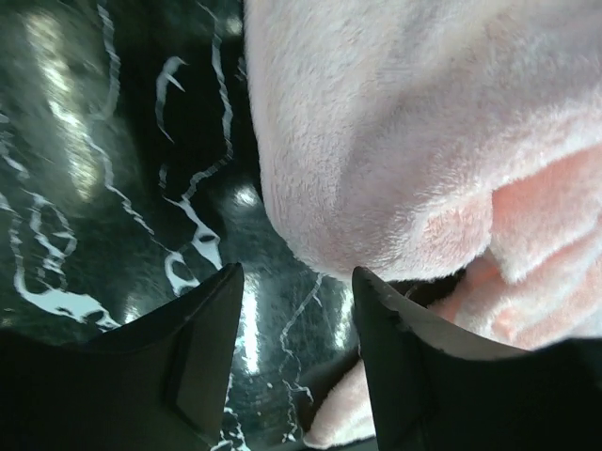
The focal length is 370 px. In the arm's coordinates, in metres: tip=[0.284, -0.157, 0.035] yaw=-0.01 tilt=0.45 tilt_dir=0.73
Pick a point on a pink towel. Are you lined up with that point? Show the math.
Pink towel: pixel (429, 131)
Where the gripper would land: (278, 241)
Gap right in the picture ≈ 0.043 m
Gap up in the picture ≈ 0.058 m
Picture right, in the arm's axes = (cos(yaw), sin(yaw)) = (cos(-0.01), sin(-0.01)) = (1.000, -0.010)
Picture up, in the arm's axes = (-sin(yaw), cos(yaw)) = (0.010, 1.000)
Move = gap right × picture right + gap up × picture up = 0.043 × (1.000, -0.010) + 0.058 × (0.010, 1.000) = (0.044, 0.058) m
New position = tip + move = (0.284, -0.157) + (0.044, 0.058) = (0.328, -0.099) m
Length of the move = √(0.044² + 0.058²) = 0.073 m
Lined up (within 0.02 m)? 0.073 ≥ 0.02, so no
